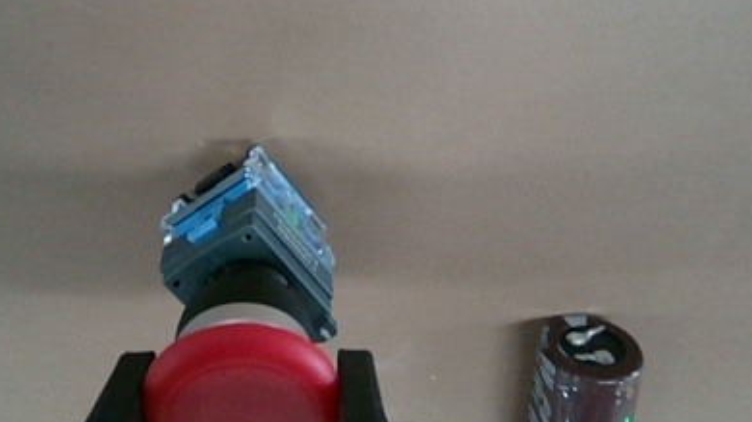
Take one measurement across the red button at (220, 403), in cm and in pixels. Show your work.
Actual span ≈ 3.6 cm
Edge pixels: (145, 403), (336, 403)
Span in pixels = 336 − 145 = 191 px
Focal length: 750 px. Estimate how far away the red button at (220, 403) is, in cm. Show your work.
Depth = focal length × actual span / span in pixels = 750 × 3.6 / 191 = 14.1 cm
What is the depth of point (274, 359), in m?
0.137
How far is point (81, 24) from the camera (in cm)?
19.1
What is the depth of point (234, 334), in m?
0.138
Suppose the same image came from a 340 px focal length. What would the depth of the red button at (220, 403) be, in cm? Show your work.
Depth = focal length × actual span / span in pixels = 340 × 3.6 / 191 = 6.4 cm
